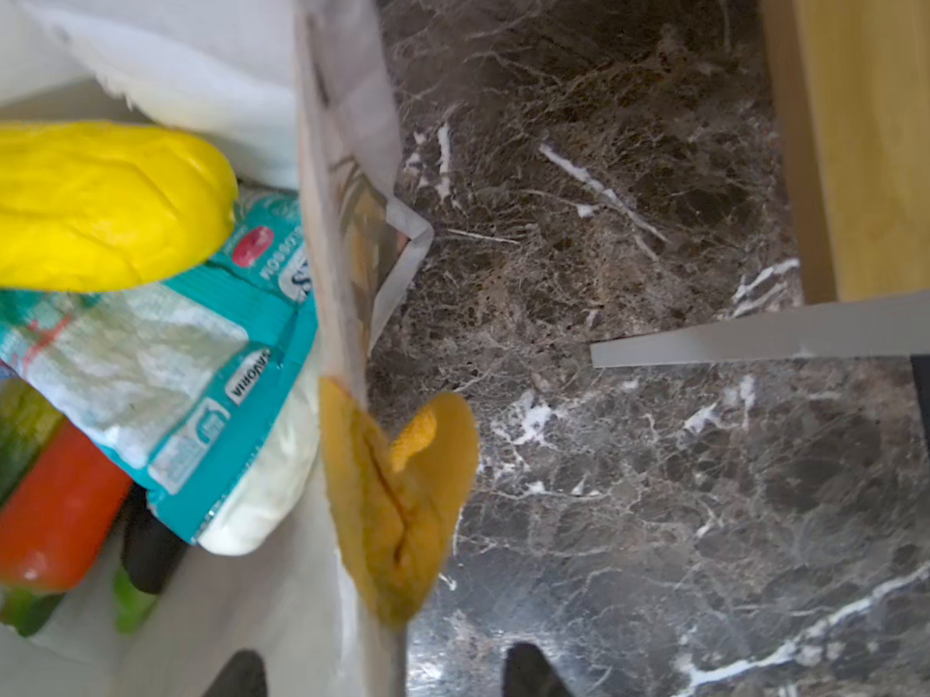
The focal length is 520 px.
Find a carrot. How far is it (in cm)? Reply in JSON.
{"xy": [47, 534], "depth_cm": 21.0}
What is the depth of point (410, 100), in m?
0.293
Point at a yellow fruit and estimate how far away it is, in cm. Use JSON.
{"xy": [84, 207], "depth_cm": 15.6}
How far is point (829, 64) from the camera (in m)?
0.126
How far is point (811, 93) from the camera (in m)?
0.126
